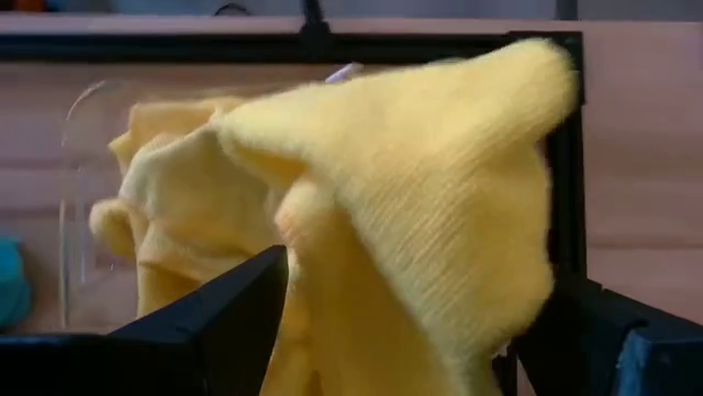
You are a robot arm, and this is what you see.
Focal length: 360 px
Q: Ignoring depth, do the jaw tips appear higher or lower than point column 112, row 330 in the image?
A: Higher.
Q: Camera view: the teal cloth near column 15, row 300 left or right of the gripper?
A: Left.
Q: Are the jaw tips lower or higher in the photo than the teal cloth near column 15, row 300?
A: Higher.
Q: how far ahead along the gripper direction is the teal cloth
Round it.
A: 0.14 metres.
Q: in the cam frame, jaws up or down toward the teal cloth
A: Down.
